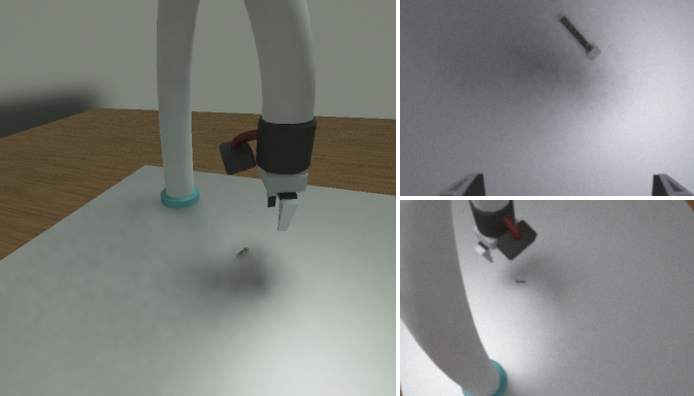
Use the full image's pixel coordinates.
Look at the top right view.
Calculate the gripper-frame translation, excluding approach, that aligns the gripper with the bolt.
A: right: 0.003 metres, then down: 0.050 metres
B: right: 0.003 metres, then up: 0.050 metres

B

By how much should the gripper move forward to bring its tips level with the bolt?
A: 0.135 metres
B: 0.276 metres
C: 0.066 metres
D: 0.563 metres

C

